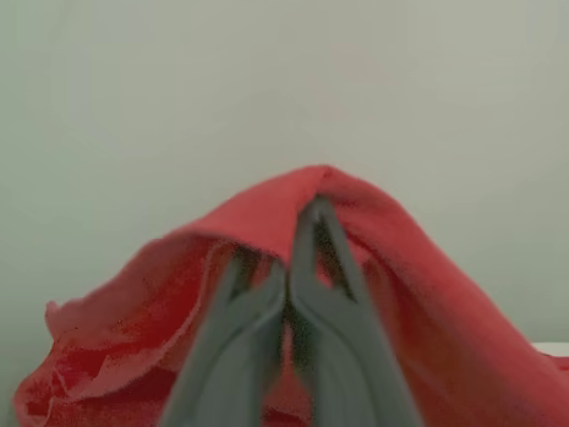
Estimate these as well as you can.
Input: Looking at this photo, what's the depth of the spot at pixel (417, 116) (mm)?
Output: It's about 409 mm away.
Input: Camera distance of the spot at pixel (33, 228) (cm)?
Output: Estimated at 37.4 cm.
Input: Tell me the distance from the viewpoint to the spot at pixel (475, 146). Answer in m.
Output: The depth is 0.434 m.
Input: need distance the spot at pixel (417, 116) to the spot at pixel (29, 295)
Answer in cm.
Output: Just about 28.5 cm.
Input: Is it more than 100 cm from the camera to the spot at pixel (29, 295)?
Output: no
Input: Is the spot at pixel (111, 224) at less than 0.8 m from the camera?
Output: yes
